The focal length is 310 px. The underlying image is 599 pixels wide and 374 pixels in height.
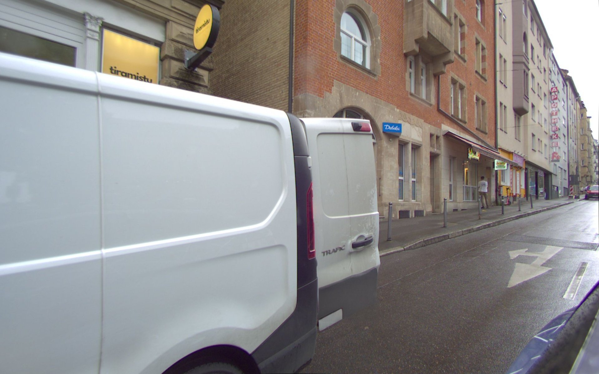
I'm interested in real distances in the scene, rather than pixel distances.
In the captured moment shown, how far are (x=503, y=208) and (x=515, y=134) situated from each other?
10.0 m

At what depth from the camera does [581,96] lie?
208 feet

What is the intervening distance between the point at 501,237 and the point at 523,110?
73.9ft

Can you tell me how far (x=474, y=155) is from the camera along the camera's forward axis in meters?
17.6

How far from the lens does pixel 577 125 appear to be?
57.6 meters

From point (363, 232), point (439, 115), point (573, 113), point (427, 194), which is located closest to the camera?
point (363, 232)

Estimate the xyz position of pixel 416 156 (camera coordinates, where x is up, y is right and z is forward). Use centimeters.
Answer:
(114, 533, 1359)

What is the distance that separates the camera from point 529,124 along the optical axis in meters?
27.3

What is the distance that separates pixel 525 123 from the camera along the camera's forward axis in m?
27.0

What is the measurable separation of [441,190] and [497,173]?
922 cm

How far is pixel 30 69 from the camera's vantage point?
102 centimetres

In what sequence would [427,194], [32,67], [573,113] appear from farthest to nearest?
1. [573,113]
2. [427,194]
3. [32,67]

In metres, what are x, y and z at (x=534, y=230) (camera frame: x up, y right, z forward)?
(-1.50, 7.97, 10.30)

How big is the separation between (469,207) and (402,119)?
8023 mm

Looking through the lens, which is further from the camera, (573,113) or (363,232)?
(573,113)

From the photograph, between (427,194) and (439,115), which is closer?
(427,194)

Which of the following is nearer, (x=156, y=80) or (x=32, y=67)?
(x=32, y=67)

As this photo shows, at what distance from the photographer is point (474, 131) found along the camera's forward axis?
17.8 meters

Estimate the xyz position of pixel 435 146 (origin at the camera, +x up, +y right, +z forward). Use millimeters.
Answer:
(1660, 6471, 14304)

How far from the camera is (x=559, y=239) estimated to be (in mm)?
8763

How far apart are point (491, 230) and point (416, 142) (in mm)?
4426

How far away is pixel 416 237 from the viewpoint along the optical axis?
25.7 ft

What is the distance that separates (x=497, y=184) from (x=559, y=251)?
15750mm
